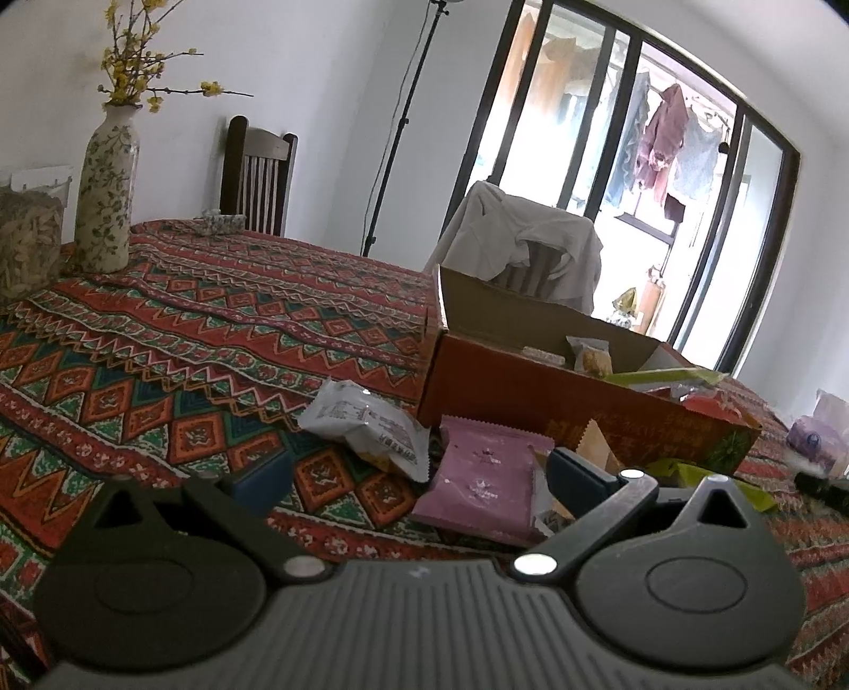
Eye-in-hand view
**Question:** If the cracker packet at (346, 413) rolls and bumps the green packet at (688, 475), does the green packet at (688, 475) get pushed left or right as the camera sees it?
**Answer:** Right

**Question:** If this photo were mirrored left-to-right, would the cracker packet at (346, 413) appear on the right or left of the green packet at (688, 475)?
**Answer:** Right

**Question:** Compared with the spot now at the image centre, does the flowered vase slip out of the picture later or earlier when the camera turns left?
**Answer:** Later

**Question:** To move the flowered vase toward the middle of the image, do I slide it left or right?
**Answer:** Right

